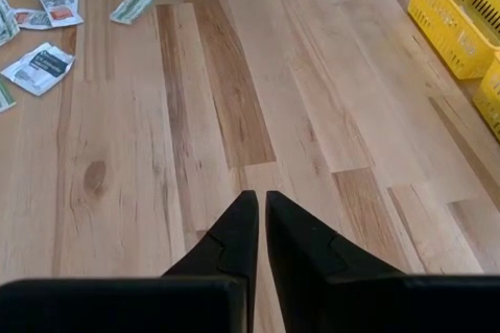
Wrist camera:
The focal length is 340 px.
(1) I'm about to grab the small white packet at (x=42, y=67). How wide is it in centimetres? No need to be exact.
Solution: 5 cm
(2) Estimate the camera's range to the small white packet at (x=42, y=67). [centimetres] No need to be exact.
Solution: 33 cm
